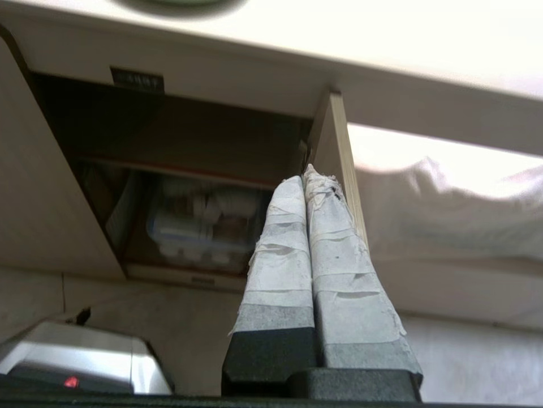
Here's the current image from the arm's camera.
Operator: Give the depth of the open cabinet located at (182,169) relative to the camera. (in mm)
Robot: ~833 millimetres
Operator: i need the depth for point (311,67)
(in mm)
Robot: ~432 millimetres
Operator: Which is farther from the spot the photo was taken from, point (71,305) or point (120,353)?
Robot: point (71,305)
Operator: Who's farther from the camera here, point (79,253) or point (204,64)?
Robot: point (79,253)
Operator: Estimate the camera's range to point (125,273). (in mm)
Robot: ~1113 millimetres
